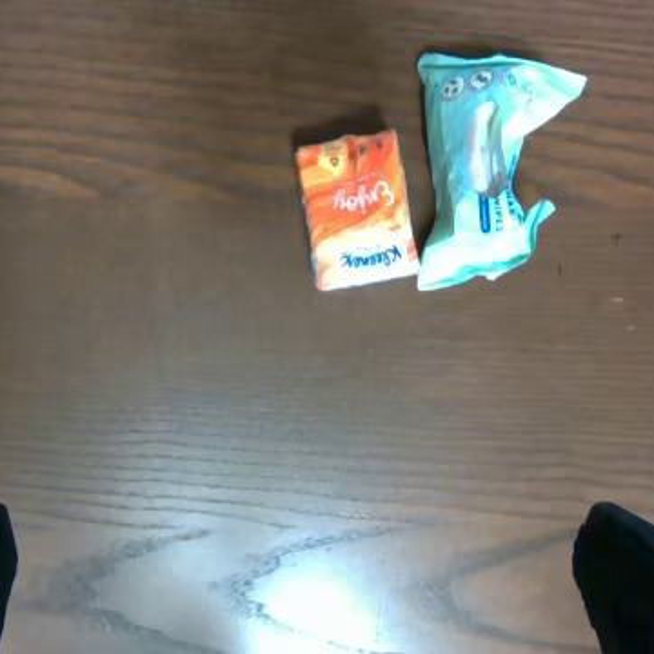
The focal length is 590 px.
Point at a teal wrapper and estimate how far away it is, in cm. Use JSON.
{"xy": [485, 168], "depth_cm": 28.6}
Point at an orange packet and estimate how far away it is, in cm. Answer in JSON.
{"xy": [355, 208], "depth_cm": 29.1}
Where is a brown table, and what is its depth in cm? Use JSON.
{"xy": [162, 418], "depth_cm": 32.3}
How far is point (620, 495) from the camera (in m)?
0.336
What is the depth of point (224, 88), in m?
0.320
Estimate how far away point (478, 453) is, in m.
0.332
